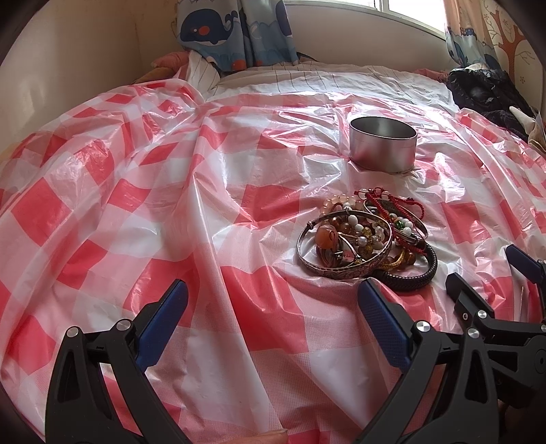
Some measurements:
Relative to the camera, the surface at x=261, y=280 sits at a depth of 0.121 m.
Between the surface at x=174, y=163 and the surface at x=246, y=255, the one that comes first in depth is the surface at x=246, y=255.
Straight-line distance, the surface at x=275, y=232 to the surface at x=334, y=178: 0.098 m.
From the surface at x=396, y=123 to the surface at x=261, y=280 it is 0.300 m.
